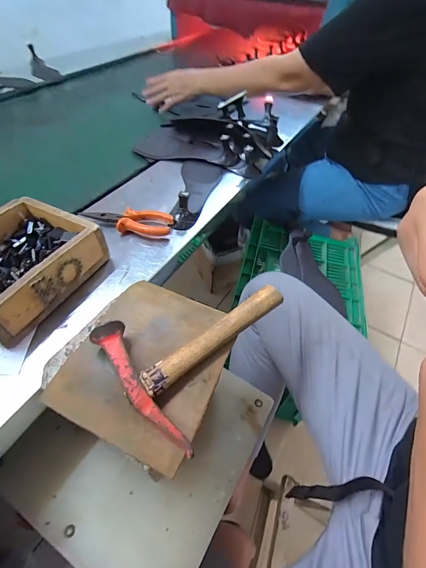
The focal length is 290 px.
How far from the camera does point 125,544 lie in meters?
0.328

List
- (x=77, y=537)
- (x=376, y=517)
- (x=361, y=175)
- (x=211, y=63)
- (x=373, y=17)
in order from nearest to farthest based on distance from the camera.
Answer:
(x=376, y=517) → (x=77, y=537) → (x=373, y=17) → (x=361, y=175) → (x=211, y=63)

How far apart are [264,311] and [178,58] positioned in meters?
1.421

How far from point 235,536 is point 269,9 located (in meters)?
1.632

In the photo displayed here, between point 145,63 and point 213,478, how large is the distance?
54.94 inches

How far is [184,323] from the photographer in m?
0.342

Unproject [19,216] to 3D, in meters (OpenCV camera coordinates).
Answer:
(-0.289, -0.101, 0.436)

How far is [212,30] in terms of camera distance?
48.05 inches

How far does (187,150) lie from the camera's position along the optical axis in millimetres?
643

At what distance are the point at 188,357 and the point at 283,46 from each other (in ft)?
5.015

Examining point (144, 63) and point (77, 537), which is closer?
point (77, 537)

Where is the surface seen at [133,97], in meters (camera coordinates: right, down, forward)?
(-0.240, -0.566, 0.887)

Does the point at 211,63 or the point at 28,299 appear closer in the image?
the point at 28,299

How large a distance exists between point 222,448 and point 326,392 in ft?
0.587

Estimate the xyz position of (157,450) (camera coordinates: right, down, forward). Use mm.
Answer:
(-49, 148, 259)

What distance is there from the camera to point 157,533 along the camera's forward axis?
0.337 metres

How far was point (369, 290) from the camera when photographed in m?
1.550

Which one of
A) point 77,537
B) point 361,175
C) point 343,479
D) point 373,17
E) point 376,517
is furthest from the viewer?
point 361,175

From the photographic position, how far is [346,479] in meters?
0.367

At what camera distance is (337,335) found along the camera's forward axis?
483 millimetres

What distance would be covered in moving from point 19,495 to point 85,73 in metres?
1.238

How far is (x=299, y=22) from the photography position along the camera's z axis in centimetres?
111.7
